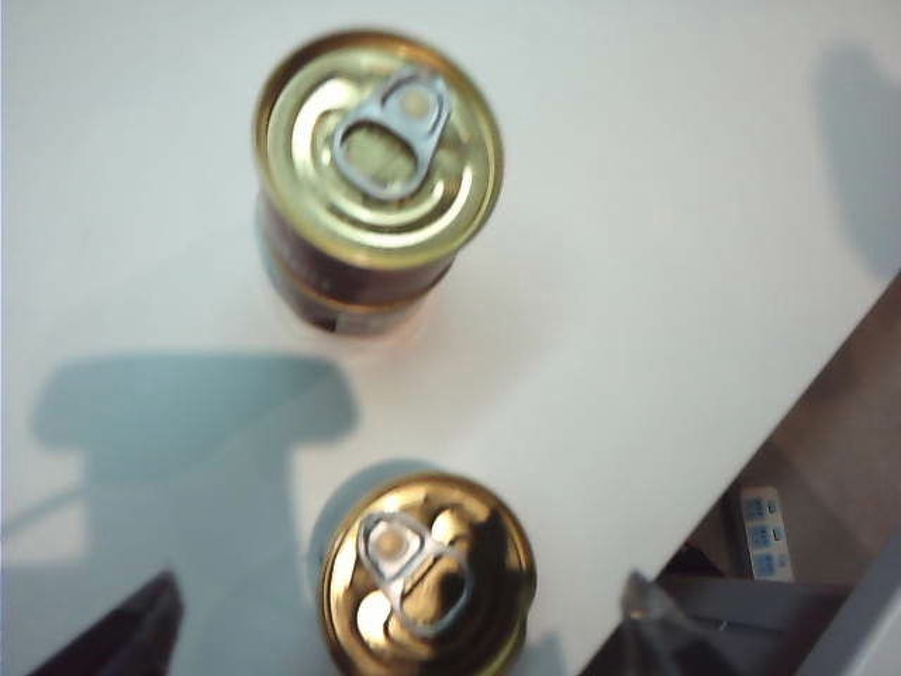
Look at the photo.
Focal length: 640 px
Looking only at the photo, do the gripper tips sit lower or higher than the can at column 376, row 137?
In the photo, the gripper tips appear lower than the can at column 376, row 137.
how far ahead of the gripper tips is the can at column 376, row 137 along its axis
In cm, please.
That'd be 7 cm.
